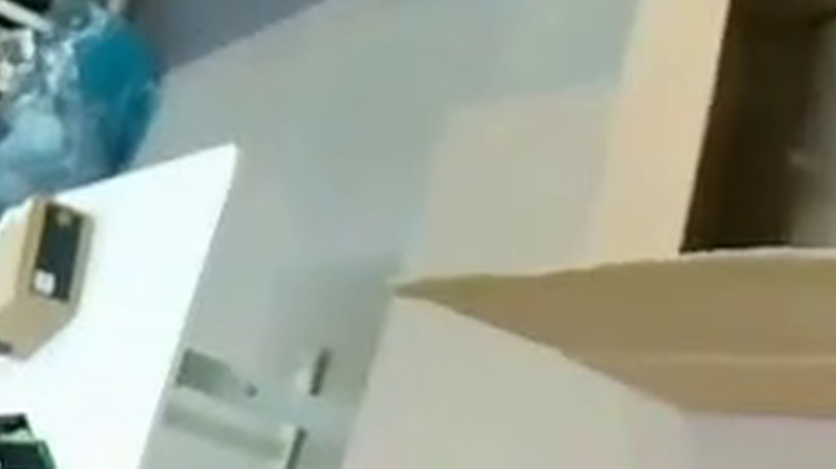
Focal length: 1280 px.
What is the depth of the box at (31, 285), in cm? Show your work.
Actual span: about 24.8 cm
Endpoints: (18, 353), (48, 202)
Span in pixels = sqrt((48 - 18)^2 + (353 - 202)^2) = 154 px
Depth = focal length * actual span / span in pixels = 1280 * 24.8 / 154 = 206.1 cm
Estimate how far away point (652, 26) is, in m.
0.709
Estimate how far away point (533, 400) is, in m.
0.865
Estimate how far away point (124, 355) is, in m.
1.727
